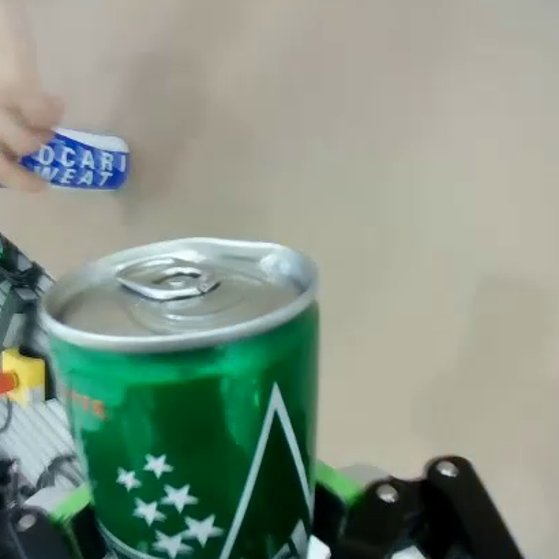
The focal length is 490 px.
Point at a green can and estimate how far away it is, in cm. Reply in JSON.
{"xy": [184, 338], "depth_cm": 8.2}
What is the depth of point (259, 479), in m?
0.092
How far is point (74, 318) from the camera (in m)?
0.098
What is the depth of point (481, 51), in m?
0.248
